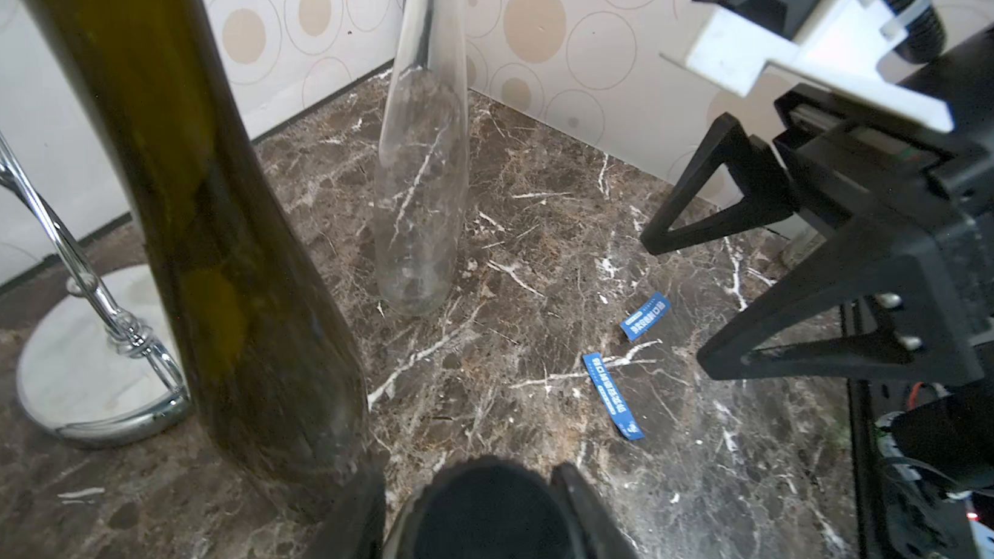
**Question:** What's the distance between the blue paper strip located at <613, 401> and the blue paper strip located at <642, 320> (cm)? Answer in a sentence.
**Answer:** The blue paper strip located at <613, 401> and the blue paper strip located at <642, 320> are 9.9 cm apart.

